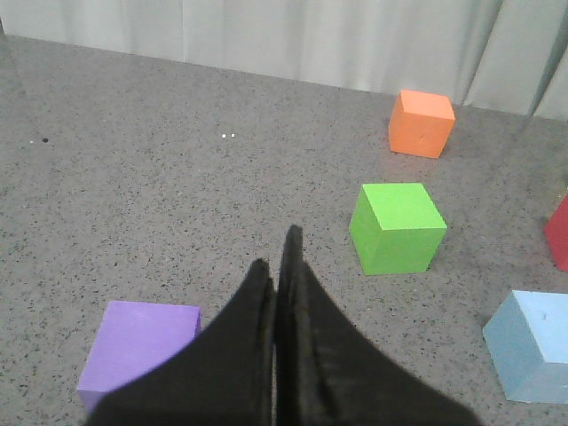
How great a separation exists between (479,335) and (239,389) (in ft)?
1.208

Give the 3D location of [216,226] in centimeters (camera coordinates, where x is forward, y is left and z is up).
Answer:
(43.2, 6.7, -3.3)

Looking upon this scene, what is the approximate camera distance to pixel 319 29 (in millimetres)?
641

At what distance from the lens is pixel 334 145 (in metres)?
0.562

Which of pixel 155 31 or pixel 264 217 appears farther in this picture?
pixel 155 31

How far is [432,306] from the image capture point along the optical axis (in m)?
0.389

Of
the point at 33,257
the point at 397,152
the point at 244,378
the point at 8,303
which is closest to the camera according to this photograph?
the point at 244,378

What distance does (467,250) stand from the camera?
17.54 inches

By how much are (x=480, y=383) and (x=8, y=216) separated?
0.437m

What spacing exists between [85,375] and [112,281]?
0.416ft

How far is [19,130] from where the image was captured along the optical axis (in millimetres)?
513

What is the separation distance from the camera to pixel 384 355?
0.248 feet

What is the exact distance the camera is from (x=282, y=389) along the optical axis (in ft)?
0.306

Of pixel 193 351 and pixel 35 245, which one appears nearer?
pixel 193 351

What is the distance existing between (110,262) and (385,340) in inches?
9.65

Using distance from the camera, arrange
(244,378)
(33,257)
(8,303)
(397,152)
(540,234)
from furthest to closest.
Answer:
(397,152) → (540,234) → (33,257) → (8,303) → (244,378)

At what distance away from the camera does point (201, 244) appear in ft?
1.354

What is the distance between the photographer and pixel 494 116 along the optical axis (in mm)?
666

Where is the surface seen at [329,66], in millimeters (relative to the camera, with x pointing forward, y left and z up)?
(673, -69, 196)

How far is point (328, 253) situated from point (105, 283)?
20.2 centimetres

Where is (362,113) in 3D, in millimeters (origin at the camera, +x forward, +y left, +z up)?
(633, -113, 116)

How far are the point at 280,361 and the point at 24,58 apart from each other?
706 millimetres

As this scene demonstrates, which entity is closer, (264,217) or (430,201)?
(430,201)
